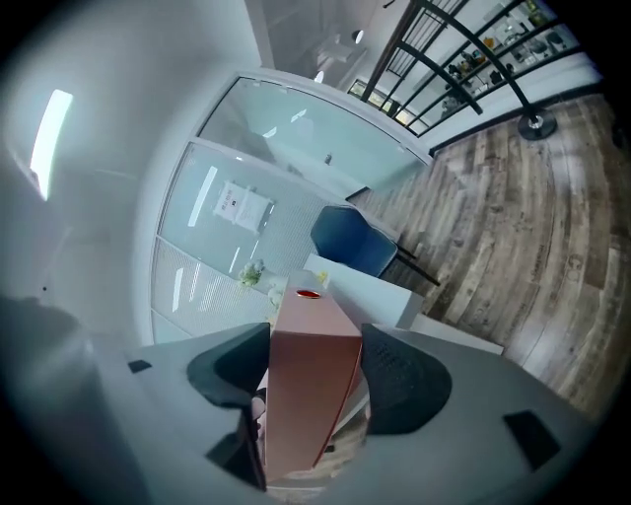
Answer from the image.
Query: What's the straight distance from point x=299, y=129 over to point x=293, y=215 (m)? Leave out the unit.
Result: 1.265
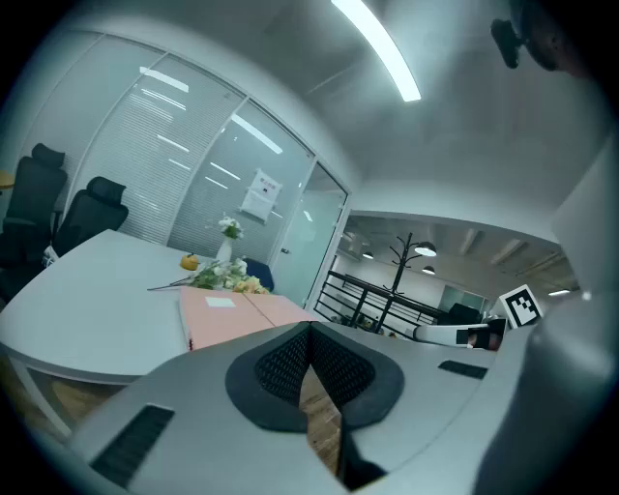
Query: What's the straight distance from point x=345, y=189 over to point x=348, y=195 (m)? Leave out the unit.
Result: 0.150
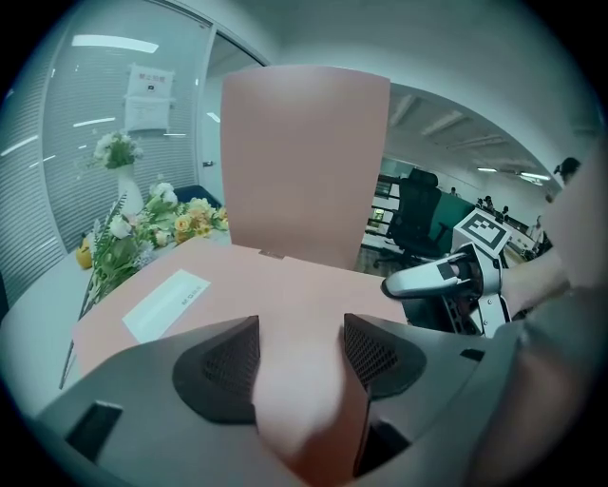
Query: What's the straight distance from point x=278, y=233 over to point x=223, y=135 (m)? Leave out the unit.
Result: 0.181
